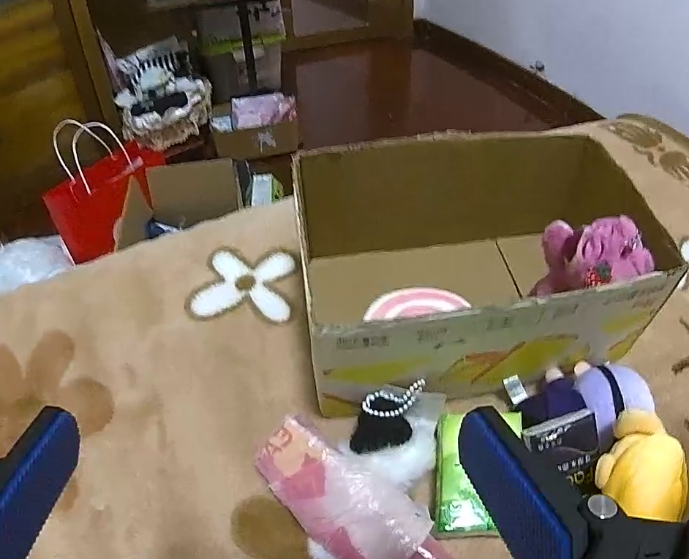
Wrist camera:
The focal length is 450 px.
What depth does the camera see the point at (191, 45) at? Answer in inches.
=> 50.4 inches.
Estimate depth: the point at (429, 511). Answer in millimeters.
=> 246 millimeters.
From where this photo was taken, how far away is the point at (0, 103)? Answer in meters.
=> 0.910 meters.
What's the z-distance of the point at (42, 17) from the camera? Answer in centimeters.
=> 82.3 centimeters.
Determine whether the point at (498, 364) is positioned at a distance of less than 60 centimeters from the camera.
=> Yes.
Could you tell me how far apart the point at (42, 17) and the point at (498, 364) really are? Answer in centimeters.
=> 125.4 centimeters.
